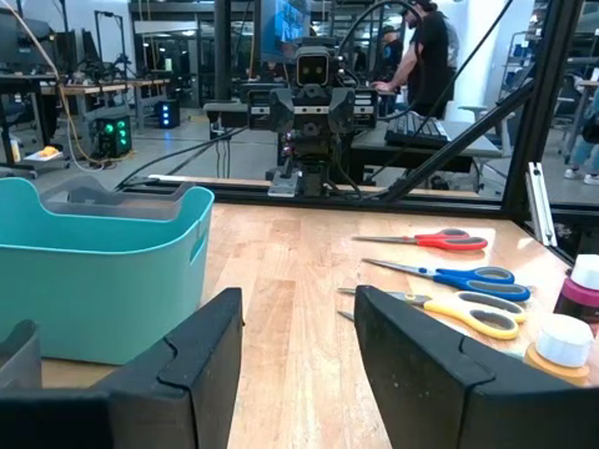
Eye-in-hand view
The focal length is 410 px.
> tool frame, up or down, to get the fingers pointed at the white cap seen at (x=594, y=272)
down
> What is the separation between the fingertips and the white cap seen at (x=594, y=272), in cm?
34.5 centimeters
